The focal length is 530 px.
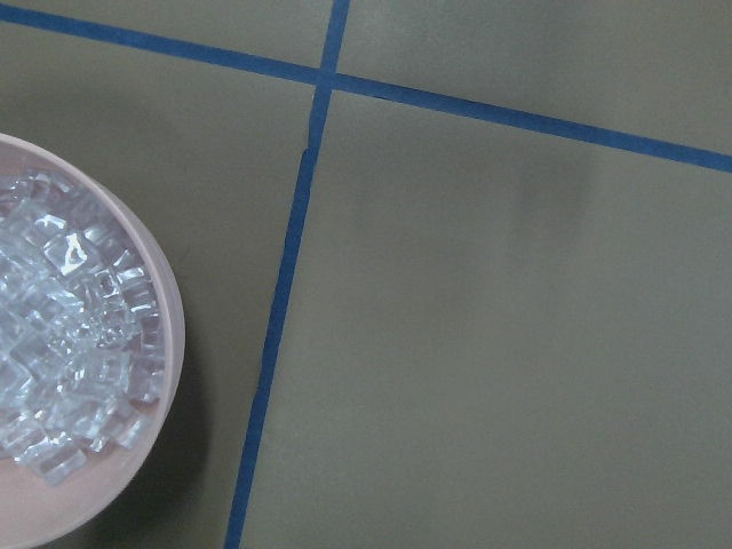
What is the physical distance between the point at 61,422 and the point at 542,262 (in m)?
0.295

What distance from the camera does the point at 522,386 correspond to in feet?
1.114

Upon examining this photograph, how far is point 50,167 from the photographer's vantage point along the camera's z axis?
0.854 feet

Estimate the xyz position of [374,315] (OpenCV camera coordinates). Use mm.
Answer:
(5, 27, 337)

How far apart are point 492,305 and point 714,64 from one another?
20.1 cm

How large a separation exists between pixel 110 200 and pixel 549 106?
0.837 ft

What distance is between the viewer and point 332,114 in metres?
0.329

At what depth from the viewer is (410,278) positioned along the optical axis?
33.5 centimetres

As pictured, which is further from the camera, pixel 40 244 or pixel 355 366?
pixel 355 366

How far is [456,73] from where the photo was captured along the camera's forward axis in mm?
326

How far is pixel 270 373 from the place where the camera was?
340 mm

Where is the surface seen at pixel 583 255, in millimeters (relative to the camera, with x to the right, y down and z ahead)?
(136, -11, 333)

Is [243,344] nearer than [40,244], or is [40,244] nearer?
[40,244]

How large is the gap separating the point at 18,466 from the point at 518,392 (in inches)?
11.84

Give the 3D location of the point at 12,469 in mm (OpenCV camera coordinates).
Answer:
(-203, 112, 300)

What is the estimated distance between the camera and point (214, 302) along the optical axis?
1.106 feet

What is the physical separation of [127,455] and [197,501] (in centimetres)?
8.0

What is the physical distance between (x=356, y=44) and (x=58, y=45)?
0.185 m

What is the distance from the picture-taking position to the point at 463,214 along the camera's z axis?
33.2 centimetres

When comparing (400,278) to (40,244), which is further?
(400,278)

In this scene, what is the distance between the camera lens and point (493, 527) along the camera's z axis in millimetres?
346
